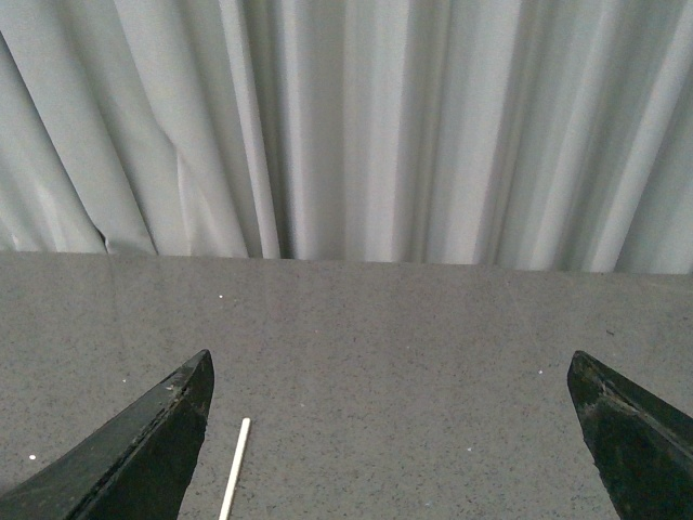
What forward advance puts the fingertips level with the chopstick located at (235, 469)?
16.3 centimeters
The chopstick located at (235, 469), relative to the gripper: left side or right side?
Left
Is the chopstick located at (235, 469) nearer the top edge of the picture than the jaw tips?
No
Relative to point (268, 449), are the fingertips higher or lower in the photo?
Higher
